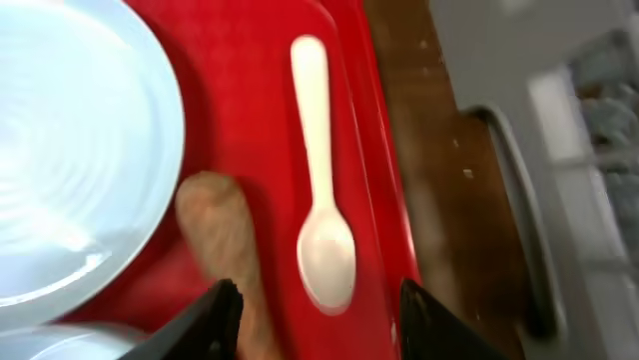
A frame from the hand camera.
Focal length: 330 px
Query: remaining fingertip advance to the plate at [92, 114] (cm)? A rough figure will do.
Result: about 10 cm
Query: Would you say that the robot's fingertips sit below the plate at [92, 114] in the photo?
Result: yes
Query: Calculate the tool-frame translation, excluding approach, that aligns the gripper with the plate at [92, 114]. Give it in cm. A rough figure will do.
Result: left 12 cm, up 3 cm
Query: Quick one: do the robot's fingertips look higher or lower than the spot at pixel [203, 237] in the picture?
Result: lower
